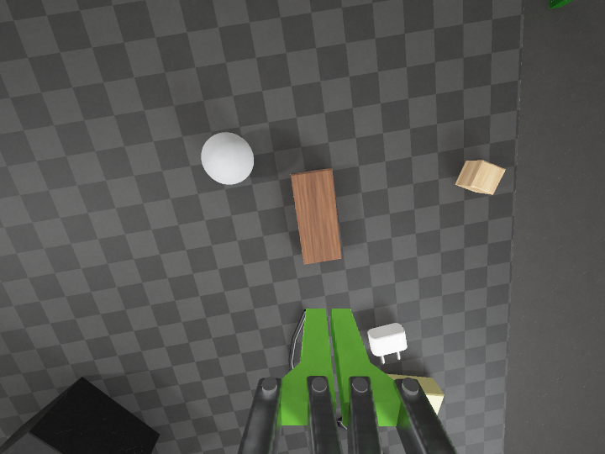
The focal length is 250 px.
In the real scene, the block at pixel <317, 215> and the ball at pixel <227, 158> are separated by 94 mm, point to point.
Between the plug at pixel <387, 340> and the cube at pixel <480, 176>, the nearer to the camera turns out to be the cube.
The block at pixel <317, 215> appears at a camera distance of 238 mm.
